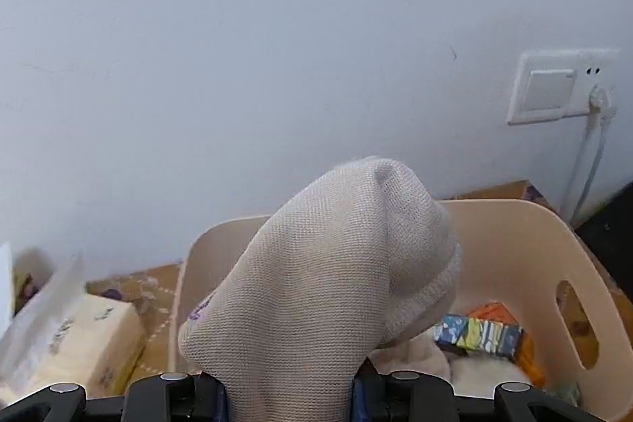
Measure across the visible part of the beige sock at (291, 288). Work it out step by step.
Actual size ~ 3.8 cm
Edge pixels: (245, 249), (369, 354)
Size in the image = sqrt((369 - 245)**2 + (354 - 249)**2) = 162 px
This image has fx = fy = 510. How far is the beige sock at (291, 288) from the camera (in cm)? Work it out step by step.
Distance = focal length * actual size / size in the image = 510 * 3.8 / 162 = 12.0 cm
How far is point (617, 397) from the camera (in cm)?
28.0
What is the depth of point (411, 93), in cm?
46.2
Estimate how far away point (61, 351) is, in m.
0.345
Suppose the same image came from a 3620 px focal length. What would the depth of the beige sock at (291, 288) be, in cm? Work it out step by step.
Distance = focal length * actual size / size in the image = 3620 * 3.8 / 162 = 84.9 cm
